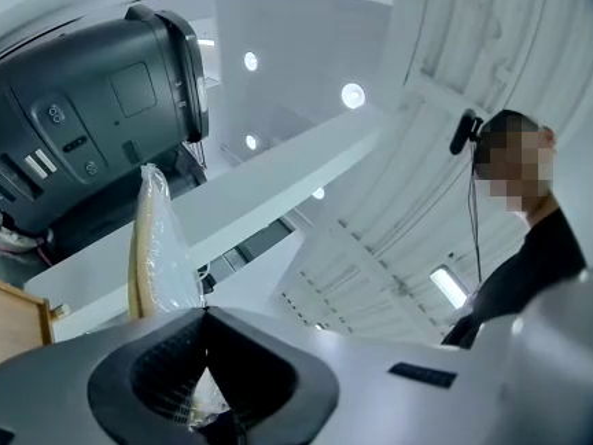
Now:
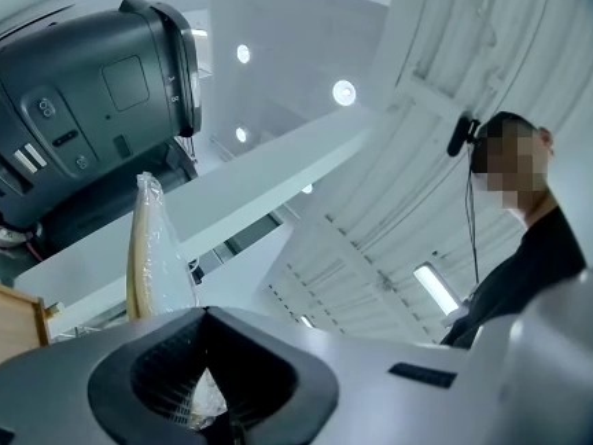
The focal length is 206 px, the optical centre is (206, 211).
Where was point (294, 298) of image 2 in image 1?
[308, 306]
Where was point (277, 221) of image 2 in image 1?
[290, 228]
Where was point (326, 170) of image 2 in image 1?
[336, 173]
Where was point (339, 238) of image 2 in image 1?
[353, 243]
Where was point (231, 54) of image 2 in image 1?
[239, 62]
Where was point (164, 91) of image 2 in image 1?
[171, 96]
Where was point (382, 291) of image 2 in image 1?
[397, 297]
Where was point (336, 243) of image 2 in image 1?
[350, 249]
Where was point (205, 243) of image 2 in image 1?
[214, 248]
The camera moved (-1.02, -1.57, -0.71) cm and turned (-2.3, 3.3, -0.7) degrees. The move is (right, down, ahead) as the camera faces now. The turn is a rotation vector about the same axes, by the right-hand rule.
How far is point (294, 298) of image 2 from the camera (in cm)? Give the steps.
In image 1: (308, 306)
Lens distortion: too large to triangulate
Estimated depth ≈ 403.5 cm
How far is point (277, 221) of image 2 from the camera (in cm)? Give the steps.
In image 1: (290, 228)
Lens distortion: small
Corrected for the turn = (290, 228) rotated by (2.3, -3.3, 0.7) degrees = (276, 220)
Disparity in x = 276 - 277 = -1 px, too small to triangulate
Estimated depth ≈ 601.8 cm
